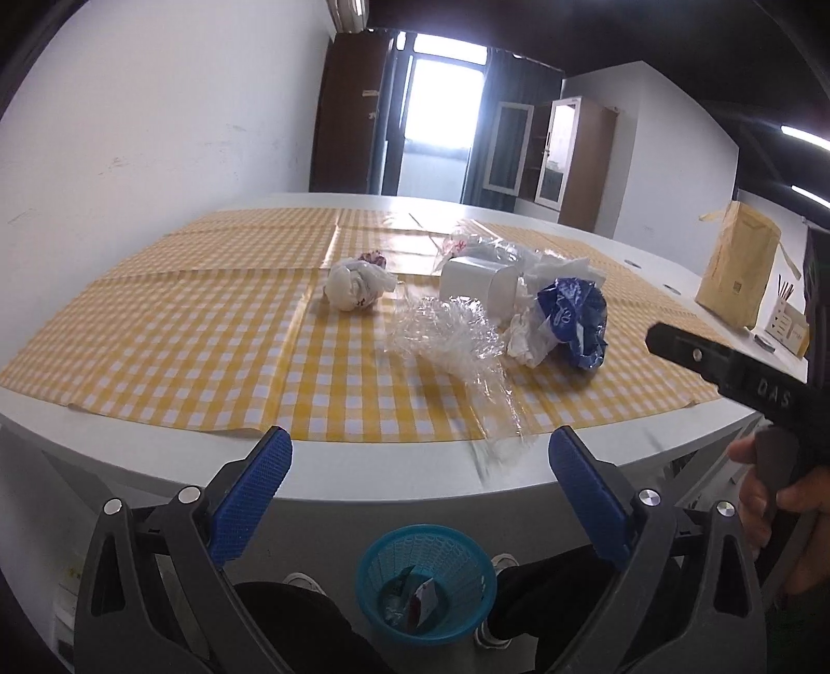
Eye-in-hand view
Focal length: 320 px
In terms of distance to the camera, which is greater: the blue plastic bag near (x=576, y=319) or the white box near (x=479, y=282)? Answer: The white box.
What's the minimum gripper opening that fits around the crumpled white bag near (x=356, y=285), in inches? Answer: 2.5 in.
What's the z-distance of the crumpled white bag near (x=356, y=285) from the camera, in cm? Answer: 28.9 cm.
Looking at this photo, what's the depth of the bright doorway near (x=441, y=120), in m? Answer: 2.976 m.
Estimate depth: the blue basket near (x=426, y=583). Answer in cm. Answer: 58.4 cm.
